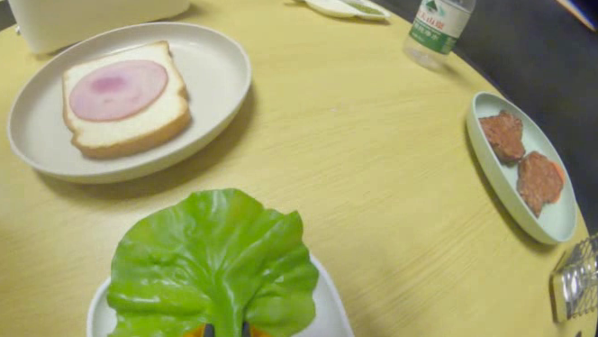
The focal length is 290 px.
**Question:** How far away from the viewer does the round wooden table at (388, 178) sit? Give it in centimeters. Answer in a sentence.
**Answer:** Measured from the camera, the round wooden table at (388, 178) is 22.7 cm away.

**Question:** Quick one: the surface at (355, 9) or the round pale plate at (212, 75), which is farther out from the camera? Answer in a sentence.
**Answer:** Between the round pale plate at (212, 75) and the surface at (355, 9), the one lying at greater depth is the surface at (355, 9).

